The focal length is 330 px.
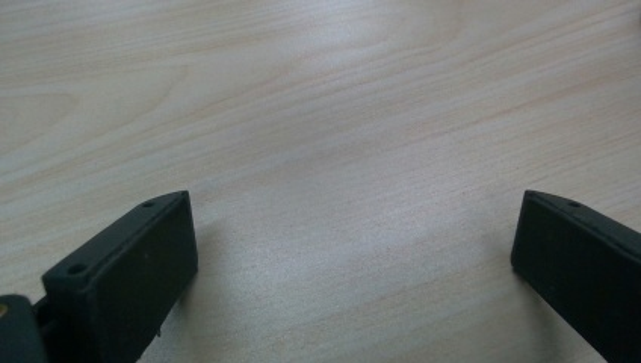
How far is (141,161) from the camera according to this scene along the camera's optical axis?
0.129 meters

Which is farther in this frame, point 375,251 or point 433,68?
point 433,68

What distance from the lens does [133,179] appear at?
126mm

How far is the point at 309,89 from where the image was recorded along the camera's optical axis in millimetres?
143

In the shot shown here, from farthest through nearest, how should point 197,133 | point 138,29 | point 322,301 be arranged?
1. point 138,29
2. point 197,133
3. point 322,301

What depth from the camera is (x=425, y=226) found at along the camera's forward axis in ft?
0.399

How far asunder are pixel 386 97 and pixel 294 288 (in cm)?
8.7

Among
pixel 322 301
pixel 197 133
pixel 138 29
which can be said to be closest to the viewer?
pixel 322 301

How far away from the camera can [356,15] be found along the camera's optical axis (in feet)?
0.525

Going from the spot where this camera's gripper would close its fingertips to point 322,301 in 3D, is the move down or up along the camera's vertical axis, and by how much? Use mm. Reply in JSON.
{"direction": "down", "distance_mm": 33}

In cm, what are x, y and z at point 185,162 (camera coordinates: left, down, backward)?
(5.3, -0.8, -12.9)

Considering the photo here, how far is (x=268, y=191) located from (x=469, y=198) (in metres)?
0.077

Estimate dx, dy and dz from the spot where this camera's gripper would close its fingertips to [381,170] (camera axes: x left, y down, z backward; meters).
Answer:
(-0.014, -0.012, -0.016)

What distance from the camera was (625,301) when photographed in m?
0.064

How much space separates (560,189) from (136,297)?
0.147m

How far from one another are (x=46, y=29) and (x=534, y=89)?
227 mm

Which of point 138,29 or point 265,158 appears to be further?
point 138,29

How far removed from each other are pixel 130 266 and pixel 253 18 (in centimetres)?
13.4

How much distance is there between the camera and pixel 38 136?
13.1 cm

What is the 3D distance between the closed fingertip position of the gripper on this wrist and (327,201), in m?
0.013

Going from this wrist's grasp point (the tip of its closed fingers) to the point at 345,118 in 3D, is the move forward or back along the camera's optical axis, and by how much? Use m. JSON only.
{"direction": "forward", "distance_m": 0.024}

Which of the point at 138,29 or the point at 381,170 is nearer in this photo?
the point at 381,170

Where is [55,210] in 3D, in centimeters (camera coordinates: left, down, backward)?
(9.8, 1.1, -12.0)

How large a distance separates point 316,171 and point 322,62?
0.176 ft

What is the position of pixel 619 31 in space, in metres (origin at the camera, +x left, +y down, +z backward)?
(-0.146, -0.074, -0.160)

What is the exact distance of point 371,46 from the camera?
153 millimetres

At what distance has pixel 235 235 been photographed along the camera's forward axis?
0.119 metres
